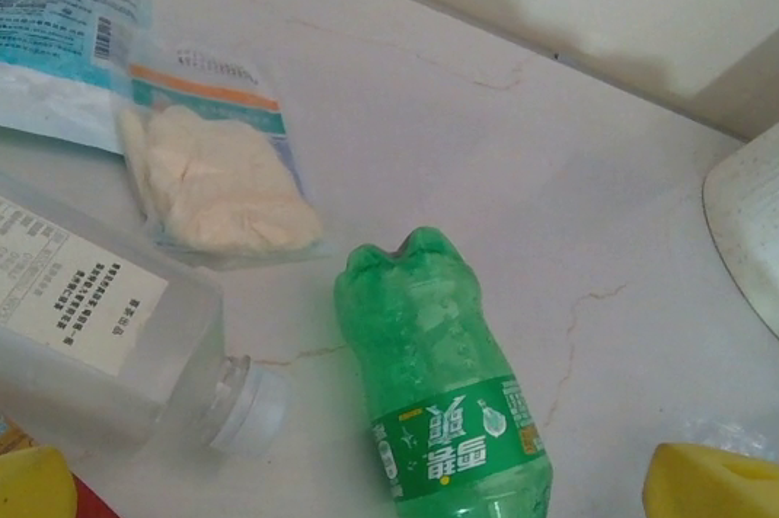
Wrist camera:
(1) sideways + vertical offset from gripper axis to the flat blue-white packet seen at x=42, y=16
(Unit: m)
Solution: To line the gripper up with the flat blue-white packet seen at x=42, y=16 in its own frame, it should move 0.133 metres left and 0.062 metres up.
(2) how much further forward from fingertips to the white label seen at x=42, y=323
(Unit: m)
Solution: Roughly 0.057 metres.
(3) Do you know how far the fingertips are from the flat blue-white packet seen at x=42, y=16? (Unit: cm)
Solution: Looks like 24.3 centimetres.
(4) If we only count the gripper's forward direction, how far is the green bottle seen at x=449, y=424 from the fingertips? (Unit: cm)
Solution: 8.6 centimetres along the approach axis.
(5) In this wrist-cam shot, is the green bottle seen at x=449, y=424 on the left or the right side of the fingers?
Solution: Looks like right.
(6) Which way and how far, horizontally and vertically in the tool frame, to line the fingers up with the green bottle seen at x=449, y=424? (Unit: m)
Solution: The alignment correction needed for the green bottle seen at x=449, y=424 in the tool frame is 0.033 metres right and 0.065 metres down.
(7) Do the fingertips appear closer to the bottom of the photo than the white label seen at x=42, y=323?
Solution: Yes.
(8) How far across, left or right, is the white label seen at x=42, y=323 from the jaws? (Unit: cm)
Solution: For the white label seen at x=42, y=323: 8.2 centimetres left.
